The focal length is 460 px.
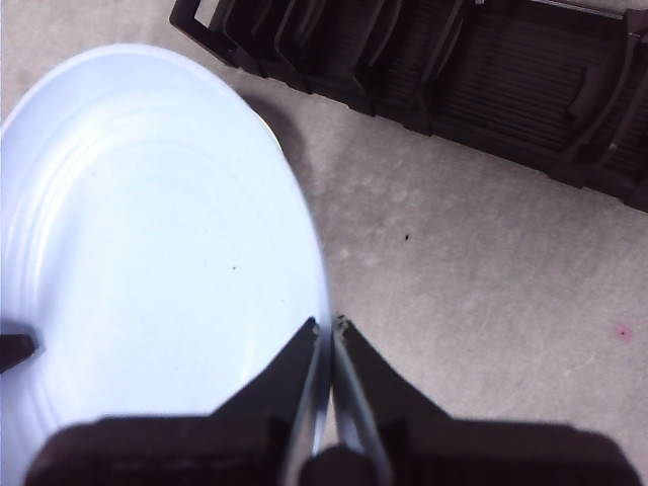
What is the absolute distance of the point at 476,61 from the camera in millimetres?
347

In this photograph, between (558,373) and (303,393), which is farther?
(558,373)

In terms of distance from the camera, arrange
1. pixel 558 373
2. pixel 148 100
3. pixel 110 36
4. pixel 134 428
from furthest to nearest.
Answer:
pixel 110 36 > pixel 558 373 > pixel 148 100 > pixel 134 428

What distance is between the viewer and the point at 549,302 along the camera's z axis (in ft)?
1.06

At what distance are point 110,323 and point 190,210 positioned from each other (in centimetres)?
6.1

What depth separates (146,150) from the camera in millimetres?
176

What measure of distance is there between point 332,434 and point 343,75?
0.28 meters

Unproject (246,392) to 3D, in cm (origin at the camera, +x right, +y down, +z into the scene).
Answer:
(-1.6, 2.9, 8.8)

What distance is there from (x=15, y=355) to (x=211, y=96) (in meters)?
0.14

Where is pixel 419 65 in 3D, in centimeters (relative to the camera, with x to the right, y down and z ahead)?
(6.9, -13.9, 36.1)

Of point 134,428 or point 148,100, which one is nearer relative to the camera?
point 134,428

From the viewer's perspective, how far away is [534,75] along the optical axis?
332 millimetres

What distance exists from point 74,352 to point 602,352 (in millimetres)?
315

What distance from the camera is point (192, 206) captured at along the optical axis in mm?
169

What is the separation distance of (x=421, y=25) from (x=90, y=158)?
0.921 feet

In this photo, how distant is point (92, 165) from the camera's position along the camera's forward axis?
0.19 metres

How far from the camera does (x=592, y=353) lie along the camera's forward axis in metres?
0.31

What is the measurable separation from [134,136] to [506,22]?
29.1cm

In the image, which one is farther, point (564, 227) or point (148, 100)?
point (564, 227)

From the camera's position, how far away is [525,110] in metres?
0.33

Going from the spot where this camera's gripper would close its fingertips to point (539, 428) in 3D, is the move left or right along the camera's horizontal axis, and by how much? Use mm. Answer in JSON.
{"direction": "right", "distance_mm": 27}

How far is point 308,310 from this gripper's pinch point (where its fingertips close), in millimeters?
14

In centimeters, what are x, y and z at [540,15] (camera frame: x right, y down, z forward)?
(15.0, -16.3, 33.0)

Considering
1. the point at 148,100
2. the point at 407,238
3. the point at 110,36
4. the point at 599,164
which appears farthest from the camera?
the point at 110,36

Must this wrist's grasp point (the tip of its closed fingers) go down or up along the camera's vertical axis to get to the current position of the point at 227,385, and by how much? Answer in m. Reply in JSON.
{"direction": "down", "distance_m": 0.026}

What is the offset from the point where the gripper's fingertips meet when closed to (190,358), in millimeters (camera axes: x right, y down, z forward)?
(-52, 18, 37)

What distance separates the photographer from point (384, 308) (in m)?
0.37
